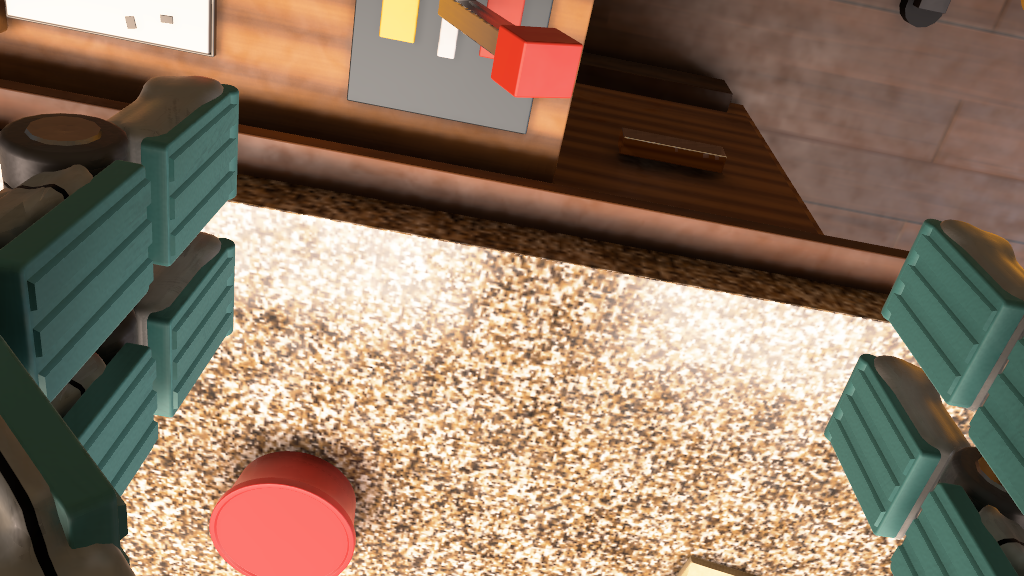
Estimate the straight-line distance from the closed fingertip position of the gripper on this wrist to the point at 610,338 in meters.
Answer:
0.640

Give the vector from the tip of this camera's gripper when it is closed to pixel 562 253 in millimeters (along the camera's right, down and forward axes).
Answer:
(37, -30, 609)

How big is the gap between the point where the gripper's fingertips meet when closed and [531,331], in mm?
635

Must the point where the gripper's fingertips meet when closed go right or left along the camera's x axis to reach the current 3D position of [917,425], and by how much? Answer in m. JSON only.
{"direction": "right", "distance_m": 0.058}

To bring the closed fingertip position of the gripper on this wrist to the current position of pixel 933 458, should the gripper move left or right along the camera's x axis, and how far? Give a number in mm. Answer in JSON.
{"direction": "right", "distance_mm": 58}

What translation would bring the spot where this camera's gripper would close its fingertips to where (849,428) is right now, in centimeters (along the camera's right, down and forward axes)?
(5.4, 2.7, 0.8)

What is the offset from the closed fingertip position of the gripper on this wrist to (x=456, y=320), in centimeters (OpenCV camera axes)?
(-5.9, 3.0, 63.1)

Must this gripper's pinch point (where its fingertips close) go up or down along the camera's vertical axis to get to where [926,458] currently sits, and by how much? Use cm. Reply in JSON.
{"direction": "down", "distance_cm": 2.7}

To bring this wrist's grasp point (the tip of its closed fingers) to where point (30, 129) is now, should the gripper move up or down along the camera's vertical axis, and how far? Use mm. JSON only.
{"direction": "up", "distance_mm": 19}

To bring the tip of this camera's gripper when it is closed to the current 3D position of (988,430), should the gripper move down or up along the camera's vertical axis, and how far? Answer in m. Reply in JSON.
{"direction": "down", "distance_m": 0.020}

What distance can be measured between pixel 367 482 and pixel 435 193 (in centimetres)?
31.7

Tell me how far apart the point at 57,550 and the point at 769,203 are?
1.139 metres

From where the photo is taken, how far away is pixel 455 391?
82.0 cm

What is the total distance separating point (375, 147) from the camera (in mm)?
816

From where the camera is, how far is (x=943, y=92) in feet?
5.299

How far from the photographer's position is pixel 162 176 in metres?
0.114

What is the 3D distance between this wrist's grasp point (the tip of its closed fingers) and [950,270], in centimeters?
6.2

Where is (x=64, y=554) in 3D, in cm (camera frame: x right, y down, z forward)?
(-3.2, 1.9, 6.0)

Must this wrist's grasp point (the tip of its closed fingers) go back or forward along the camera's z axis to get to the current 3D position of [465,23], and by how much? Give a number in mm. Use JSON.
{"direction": "forward", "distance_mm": 524}

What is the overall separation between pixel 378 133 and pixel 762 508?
0.542m
